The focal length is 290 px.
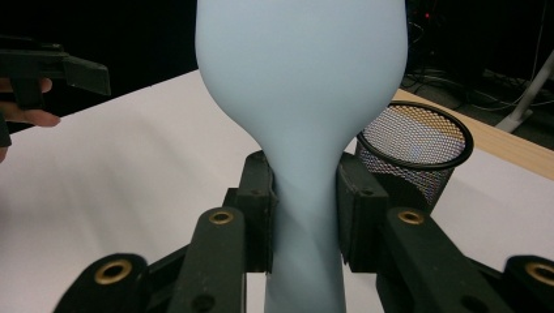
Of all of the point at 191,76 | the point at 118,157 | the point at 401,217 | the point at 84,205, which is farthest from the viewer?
the point at 191,76

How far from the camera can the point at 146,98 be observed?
468 mm

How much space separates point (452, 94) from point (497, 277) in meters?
1.88

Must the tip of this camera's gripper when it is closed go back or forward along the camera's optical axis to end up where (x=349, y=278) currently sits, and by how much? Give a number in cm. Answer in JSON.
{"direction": "forward", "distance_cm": 12.8}

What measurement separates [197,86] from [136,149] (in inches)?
6.64

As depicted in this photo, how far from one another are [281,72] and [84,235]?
0.30m

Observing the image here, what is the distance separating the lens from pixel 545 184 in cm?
30.7

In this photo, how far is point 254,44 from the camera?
73 mm

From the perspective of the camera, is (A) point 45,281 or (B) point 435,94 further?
(B) point 435,94

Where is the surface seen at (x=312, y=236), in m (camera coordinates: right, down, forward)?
(0.011, 0.025, 0.087)

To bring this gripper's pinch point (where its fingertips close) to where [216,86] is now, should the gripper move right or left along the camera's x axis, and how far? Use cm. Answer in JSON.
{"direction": "left", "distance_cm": 2.6}

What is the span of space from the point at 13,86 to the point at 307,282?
0.911 feet

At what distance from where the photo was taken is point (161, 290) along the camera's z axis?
6.4cm

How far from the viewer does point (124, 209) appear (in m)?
0.30

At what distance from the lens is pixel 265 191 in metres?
0.08

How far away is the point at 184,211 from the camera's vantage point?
29.7cm

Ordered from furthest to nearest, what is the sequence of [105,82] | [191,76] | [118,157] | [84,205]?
[191,76] → [118,157] → [84,205] → [105,82]

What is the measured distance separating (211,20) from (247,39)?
0.01 m

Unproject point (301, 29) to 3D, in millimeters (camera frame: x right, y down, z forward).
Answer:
(6, -32, 72)

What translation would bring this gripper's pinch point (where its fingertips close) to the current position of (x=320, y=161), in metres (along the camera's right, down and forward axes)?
(0.004, -0.005, -0.029)

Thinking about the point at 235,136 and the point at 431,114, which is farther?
the point at 235,136

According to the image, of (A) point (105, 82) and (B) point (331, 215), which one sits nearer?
(B) point (331, 215)

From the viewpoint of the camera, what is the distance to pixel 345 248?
82mm

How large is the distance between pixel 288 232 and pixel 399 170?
0.487 feet

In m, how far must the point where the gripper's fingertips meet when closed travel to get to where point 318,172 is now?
0.03

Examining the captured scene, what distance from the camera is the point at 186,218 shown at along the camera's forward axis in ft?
0.95

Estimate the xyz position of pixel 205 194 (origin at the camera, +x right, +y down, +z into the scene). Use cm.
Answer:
(-7.8, 4.3, 31.2)
